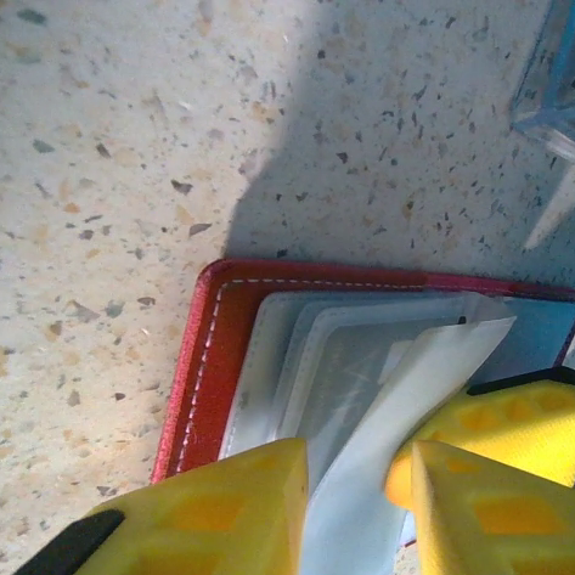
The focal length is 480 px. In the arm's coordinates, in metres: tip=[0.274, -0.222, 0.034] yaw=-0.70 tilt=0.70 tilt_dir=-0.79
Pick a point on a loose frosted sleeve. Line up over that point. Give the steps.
Loose frosted sleeve: pixel (387, 420)
Where the gripper would land: (319, 425)
Error right in the image ≈ 0.020 m
Error up in the image ≈ -0.011 m
Image right, in the arm's axes = (cos(yaw), sin(yaw)) = (cos(-0.70), sin(-0.70)) = (0.765, -0.644)
Image up, in the arm's axes = (-sin(yaw), cos(yaw)) = (0.644, 0.765)
Move = error right × image right + error up × image up = 0.020 × (0.765, -0.644) + (-0.011) × (0.644, 0.765) = (0.008, -0.021) m
Target = tip + move = (0.274, -0.222) + (0.008, -0.021) = (0.282, -0.243) m
Length of the move = √(0.008² + (-0.021)²) = 0.022 m
Lined up already (within 0.02 m)? 0.022 ≥ 0.02, so no
